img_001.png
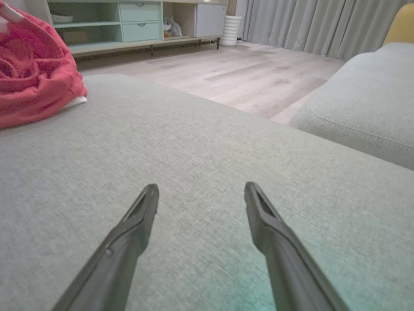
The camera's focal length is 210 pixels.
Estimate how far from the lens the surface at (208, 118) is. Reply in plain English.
The range from the camera to the surface at (208, 118) is 27.9 cm.

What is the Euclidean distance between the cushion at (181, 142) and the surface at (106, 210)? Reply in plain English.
The surface at (106, 210) lies at a distance from the cushion at (181, 142) of about 10.0 cm.

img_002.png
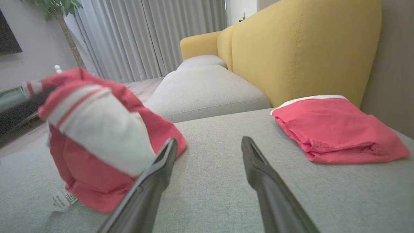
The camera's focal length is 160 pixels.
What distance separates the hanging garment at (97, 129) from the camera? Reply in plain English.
The camera is separated from the hanging garment at (97, 129) by 16.5 cm.

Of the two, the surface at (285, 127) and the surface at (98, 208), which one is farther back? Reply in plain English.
Comparing the surface at (285, 127) with the surface at (98, 208), the object at greater depth is the surface at (285, 127).

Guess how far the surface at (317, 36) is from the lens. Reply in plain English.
The depth of the surface at (317, 36) is 46.9 cm.

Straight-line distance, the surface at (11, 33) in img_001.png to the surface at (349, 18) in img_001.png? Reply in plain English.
The surface at (11, 33) in img_001.png and the surface at (349, 18) in img_001.png sit about 356.2 cm from each other.

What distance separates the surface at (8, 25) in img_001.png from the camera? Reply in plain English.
The surface at (8, 25) in img_001.png sits 22.3 cm from the camera.

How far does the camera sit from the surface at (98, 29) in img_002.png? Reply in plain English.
The depth of the surface at (98, 29) in img_002.png is 310.5 cm.

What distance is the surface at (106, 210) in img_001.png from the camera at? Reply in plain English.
Along the camera's viewing axis, the surface at (106, 210) in img_001.png is 13.6 cm out.

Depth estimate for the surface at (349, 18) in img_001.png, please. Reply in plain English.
Relative to the camera, the surface at (349, 18) in img_001.png sits at a depth of 274.8 cm.

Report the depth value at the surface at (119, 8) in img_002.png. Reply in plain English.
The surface at (119, 8) in img_002.png sits 296.8 cm from the camera.

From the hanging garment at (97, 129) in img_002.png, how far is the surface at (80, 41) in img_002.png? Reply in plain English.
Measured in 3D, the distance from the hanging garment at (97, 129) in img_002.png to the surface at (80, 41) in img_002.png is 418.4 cm.

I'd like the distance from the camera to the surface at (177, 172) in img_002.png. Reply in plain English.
The depth at the surface at (177, 172) in img_002.png is 25.4 cm.

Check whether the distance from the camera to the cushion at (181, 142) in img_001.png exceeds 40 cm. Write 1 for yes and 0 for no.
0

